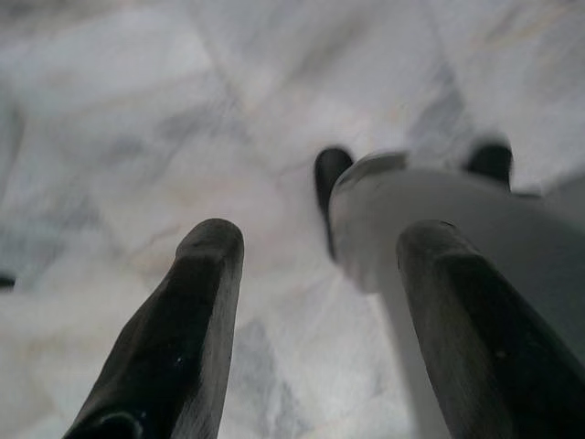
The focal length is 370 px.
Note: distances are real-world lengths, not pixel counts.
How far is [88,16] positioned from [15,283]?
0.45m

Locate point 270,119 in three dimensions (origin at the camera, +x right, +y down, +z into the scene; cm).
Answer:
(-4.1, -15.6, 58.5)

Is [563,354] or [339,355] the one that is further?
[339,355]

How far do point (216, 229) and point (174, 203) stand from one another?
1.778 ft

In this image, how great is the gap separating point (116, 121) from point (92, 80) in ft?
0.23

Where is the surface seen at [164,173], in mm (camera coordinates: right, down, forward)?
(-213, -73, 600)

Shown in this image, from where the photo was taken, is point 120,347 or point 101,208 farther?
point 101,208

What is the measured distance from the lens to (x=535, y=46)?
1.864 feet

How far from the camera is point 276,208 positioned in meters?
0.61

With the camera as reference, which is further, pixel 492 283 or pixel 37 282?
pixel 37 282

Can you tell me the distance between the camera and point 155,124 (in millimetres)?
587

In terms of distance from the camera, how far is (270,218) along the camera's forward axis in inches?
24.20

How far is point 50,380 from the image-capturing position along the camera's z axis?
675 mm

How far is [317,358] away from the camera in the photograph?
0.66 metres

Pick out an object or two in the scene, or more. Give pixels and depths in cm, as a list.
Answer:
- floor (137,91): 57.7 cm

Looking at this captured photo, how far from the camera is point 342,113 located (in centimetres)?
58.5

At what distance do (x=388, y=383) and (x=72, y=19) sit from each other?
784 mm

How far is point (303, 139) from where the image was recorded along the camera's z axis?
591mm
